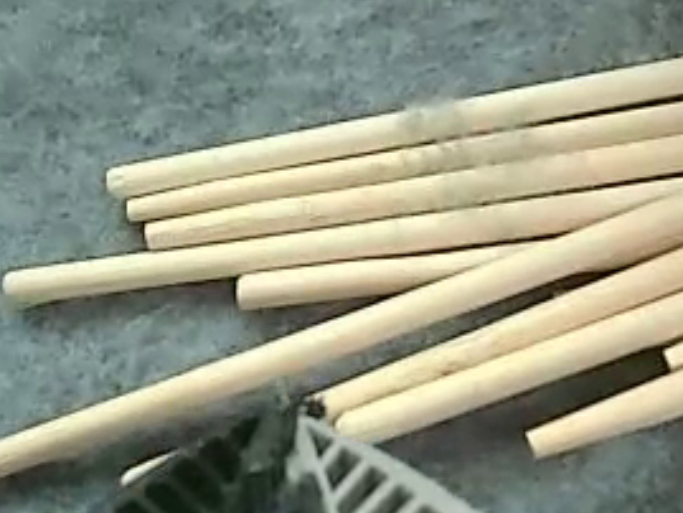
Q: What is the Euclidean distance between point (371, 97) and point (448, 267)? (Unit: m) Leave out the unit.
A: 0.04
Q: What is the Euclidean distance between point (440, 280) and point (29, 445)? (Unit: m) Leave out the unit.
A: 0.07
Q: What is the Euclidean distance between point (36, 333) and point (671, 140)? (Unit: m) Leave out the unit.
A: 0.10
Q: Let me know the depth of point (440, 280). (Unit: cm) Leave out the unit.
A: 17
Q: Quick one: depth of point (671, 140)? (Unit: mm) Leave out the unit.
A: 169
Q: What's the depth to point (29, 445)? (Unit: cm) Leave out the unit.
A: 17
